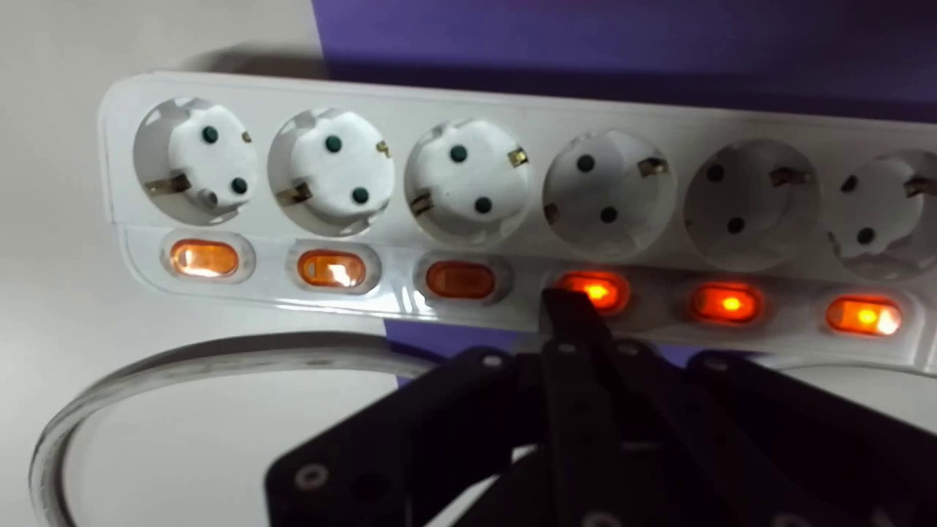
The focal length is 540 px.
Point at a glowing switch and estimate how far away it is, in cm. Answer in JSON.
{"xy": [607, 291], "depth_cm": 17.0}
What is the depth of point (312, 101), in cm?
15.8
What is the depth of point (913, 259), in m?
0.167
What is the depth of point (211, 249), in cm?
17.4
